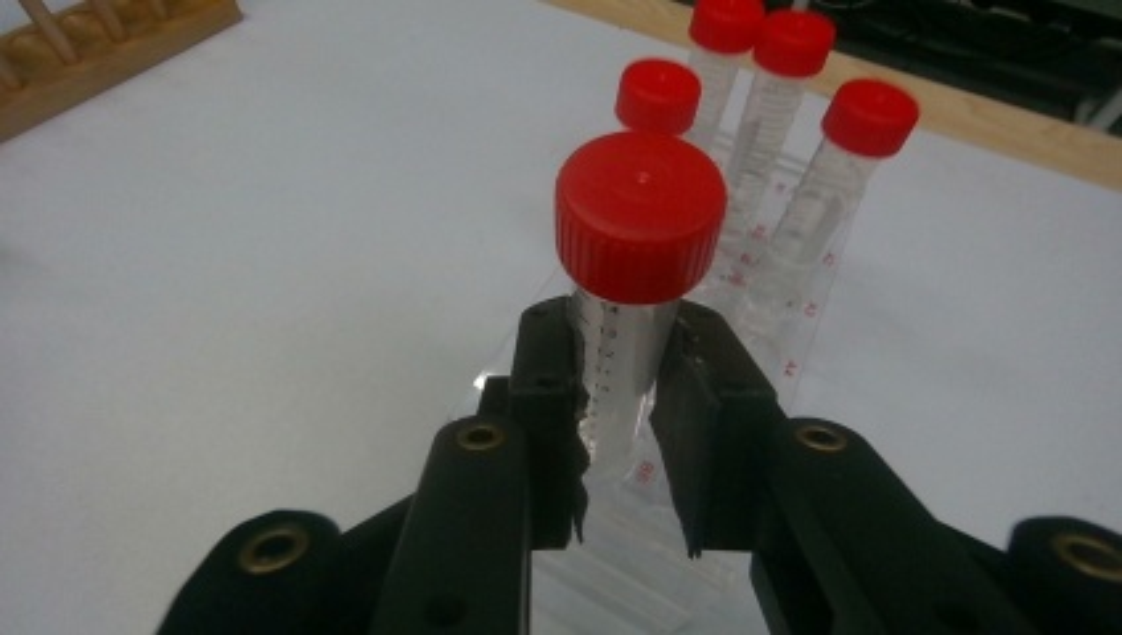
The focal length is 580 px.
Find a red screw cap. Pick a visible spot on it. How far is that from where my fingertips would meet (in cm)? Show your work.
Where the fingertips would meet: pixel (605, 350), depth ≈ 11.2 cm
Red screw cap: pixel (660, 85), depth ≈ 14.3 cm
Ahead = object depth - fingertip depth = 14.3 - 11.2 = 3.1 cm
Right of the fingertips ≈ 1.6 cm
Down from the fingertips ≈ -6.4 cm
Straight-line distance = sqrt(ahead^2 + right^2 + down^2) = sqrt(3.1^2 + 1.6^2 + (-6.4)^2) = 7.3 cm
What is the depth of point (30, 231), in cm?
27.1
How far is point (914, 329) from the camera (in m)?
0.261
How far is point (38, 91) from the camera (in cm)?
30.9
